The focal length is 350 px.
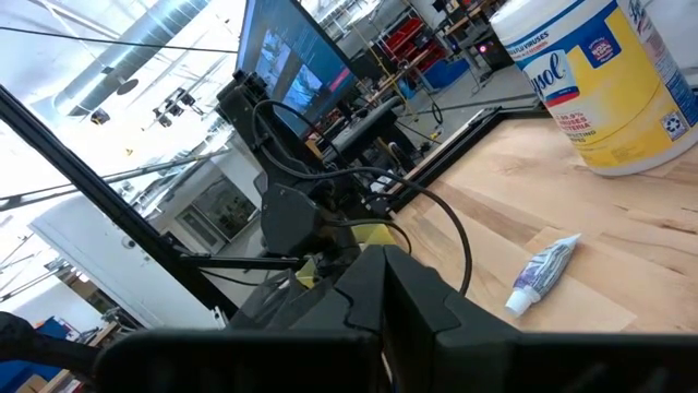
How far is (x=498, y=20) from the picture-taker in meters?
0.36

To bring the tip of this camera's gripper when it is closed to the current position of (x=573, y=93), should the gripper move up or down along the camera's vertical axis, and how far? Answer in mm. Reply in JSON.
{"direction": "up", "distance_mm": 121}

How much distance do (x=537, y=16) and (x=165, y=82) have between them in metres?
4.89

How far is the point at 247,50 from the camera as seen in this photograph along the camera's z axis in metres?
1.34

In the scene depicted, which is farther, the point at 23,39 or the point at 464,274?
the point at 23,39

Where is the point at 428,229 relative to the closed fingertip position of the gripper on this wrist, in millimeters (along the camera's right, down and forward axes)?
(124, 34, 494)

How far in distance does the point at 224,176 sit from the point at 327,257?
15.898 ft

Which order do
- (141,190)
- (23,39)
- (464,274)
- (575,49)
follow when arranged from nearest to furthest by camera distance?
(575,49)
(464,274)
(23,39)
(141,190)

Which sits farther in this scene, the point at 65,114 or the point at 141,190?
the point at 141,190

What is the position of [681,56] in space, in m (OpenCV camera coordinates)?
(0.343, -0.147, 0.362)

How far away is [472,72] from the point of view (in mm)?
5790

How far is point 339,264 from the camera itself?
1.269ft

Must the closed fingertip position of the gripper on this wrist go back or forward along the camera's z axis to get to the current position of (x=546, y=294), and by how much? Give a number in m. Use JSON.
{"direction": "forward", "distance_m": 0.211}

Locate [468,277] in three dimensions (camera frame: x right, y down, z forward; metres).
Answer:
(0.141, 0.093, 0.416)

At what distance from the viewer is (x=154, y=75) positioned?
164.37 inches

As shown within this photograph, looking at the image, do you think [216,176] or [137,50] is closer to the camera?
[137,50]

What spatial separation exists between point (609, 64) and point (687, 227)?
0.15 metres

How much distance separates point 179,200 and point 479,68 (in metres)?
4.86

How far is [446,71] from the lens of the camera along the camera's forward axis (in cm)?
569.8

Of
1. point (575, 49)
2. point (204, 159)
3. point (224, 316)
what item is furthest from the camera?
point (204, 159)

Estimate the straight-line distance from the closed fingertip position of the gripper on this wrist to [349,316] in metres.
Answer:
0.05

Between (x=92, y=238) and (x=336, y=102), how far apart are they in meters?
3.56

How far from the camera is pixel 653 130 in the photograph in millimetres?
330

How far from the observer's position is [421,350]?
0.218ft

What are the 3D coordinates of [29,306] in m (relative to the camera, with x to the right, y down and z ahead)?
(-3.192, 1.073, 3.504)

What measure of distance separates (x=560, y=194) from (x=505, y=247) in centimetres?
9.3

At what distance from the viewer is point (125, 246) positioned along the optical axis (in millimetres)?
3643
